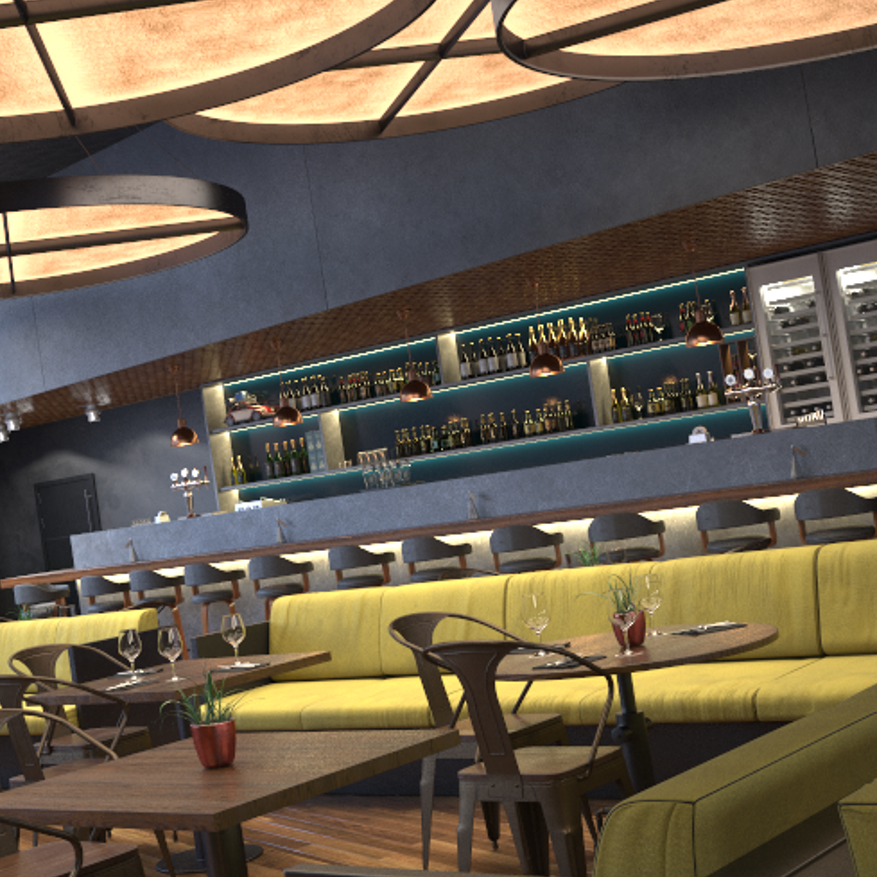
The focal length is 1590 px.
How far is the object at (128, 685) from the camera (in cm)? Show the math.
Edges: (98, 688), (152, 684)
Physical size ≈ 21.5 cm
Size in the image = √((152 - 98)² + (688 - 684)²) = 54 px
Distance = focal length × physical size / size in the image = 1590 × 21.5 / 54 = 633.1 cm
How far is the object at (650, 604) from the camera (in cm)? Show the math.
Edges: (652, 572), (649, 636)
Physical size ≈ 21.9 cm
Size in the image = √((652 - 649)² + (636 - 572)²) = 64 px
Distance = focal length × physical size / size in the image = 1590 × 21.9 / 64 = 544.1 cm
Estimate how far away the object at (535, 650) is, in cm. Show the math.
Edges: (510, 652), (567, 648)
Physical size ≈ 19.5 cm
Size in the image = √((567 - 510)² + (652 - 648)²) = 57 px
Distance = focal length × physical size / size in the image = 1590 × 19.5 / 57 = 543.9 cm
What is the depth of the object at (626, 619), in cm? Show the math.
Edges: (623, 586), (633, 652)
Physical size ≈ 21.0 cm
Size in the image = √((633 - 623)² + (652 - 586)²) = 67 px
Distance = focal length × physical size / size in the image = 1590 × 21.0 / 67 = 498.4 cm
